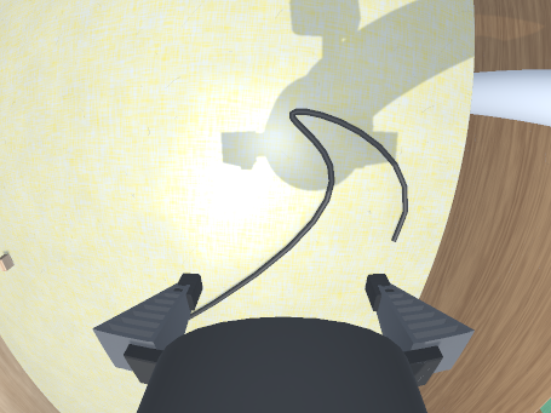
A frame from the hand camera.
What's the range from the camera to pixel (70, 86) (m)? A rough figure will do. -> 0.18 m
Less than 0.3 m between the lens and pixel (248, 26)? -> Yep
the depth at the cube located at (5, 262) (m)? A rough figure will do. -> 0.23 m
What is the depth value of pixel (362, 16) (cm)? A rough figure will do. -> 17 cm
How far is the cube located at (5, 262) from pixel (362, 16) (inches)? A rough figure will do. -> 20 in
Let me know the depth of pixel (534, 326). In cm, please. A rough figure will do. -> 30 cm
